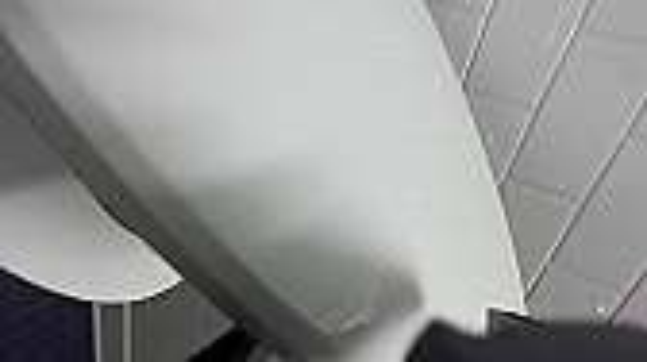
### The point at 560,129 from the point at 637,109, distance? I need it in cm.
~6.3 cm

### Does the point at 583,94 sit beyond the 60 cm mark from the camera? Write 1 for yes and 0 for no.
0

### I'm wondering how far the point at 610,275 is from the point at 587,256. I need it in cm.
About 2.6 cm apart.

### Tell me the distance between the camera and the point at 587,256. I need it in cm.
It's roughly 36.5 cm from the lens.

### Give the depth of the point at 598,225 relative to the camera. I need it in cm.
Depth: 36.2 cm.

